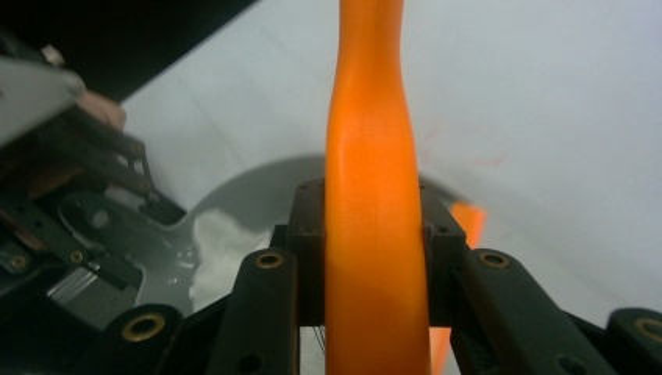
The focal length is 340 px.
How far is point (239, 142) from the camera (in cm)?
26.5
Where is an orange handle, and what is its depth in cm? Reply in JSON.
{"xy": [378, 339], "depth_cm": 7.1}
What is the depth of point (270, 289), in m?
0.062
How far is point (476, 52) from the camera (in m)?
0.230
